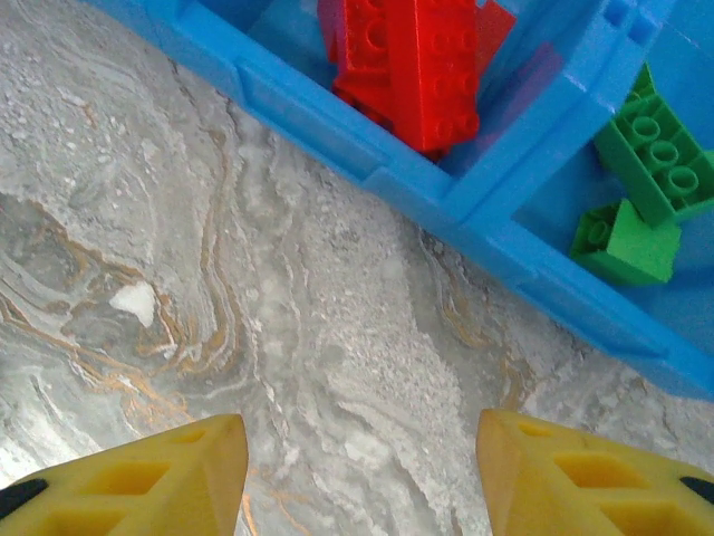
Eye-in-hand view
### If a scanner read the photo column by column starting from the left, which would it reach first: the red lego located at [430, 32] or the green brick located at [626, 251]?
the red lego

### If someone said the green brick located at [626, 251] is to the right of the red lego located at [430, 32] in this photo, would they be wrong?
no

